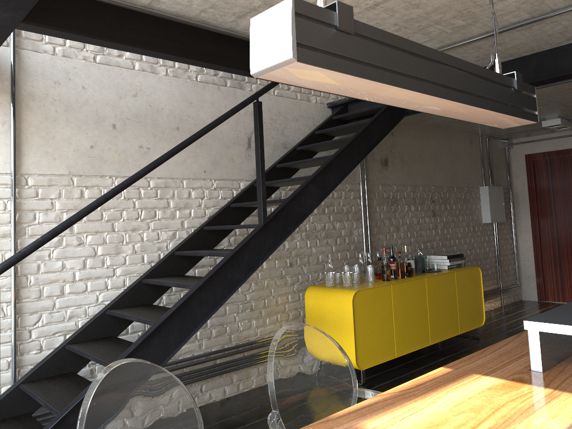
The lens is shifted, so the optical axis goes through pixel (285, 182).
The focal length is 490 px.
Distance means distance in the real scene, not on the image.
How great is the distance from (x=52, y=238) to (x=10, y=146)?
108cm

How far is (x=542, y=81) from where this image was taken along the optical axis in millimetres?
3501

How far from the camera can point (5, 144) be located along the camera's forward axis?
9.82 feet

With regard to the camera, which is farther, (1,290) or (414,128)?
(414,128)

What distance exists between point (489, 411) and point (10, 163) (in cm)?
283

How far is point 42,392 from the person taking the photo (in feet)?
8.41

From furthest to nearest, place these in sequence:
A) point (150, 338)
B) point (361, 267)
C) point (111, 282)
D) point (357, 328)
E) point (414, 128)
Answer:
point (414, 128) → point (361, 267) → point (357, 328) → point (111, 282) → point (150, 338)

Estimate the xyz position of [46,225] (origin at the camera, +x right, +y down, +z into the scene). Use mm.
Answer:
(-1507, 271, 3113)

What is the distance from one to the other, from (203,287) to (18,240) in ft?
3.94

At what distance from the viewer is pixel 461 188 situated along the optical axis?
262 inches

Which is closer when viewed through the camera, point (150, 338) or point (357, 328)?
point (150, 338)

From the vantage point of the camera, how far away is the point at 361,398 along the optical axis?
3.73 m

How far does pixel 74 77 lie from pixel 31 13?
1167mm

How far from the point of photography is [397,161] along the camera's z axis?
572 centimetres

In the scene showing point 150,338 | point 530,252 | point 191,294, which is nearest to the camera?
point 150,338

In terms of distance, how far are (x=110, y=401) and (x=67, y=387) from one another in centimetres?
145

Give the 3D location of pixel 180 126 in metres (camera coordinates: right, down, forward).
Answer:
(-0.82, -0.43, 3.82)

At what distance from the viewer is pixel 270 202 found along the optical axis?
344cm

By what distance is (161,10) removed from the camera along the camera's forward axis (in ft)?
8.44

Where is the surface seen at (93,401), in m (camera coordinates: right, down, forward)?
(-0.54, 0.62, 1.39)

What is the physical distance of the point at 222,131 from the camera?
13.4 ft

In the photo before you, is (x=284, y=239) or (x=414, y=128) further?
(x=414, y=128)

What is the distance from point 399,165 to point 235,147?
2.35 metres
